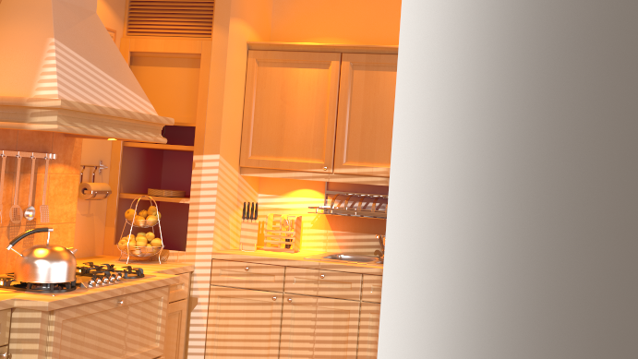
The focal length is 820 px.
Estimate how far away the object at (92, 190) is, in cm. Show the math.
Edges: (78, 190), (111, 190)
Real size ≈ 18.3 cm
Size in pixels = 111 − 78 = 33 px
Distance = focal length × real size ÷ size in pixels = 820 × 18.3 ÷ 33 = 454.7 cm
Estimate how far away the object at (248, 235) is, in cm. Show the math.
Edges: (250, 219), (247, 250)
Real size ≈ 18.7 cm
Size in pixels = √((250 − 247)² + (250 − 219)²) = 31 px
Distance = focal length × real size ÷ size in pixels = 820 × 18.7 ÷ 31 = 494.6 cm
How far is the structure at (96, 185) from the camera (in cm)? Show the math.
Edges: (101, 160), (101, 199)
Real size ≈ 21.8 cm
Size in pixels = 199 − 160 = 39 px
Distance = focal length × real size ÷ size in pixels = 820 × 21.8 ÷ 39 = 458.4 cm
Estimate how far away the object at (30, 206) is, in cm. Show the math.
Edges: (35, 157), (27, 220)
Real size ≈ 30.4 cm
Size in pixels = √((35 − 27)² + (220 − 157)²) = 64 px
Distance = focal length × real size ÷ size in pixels = 820 × 30.4 ÷ 64 = 389.5 cm
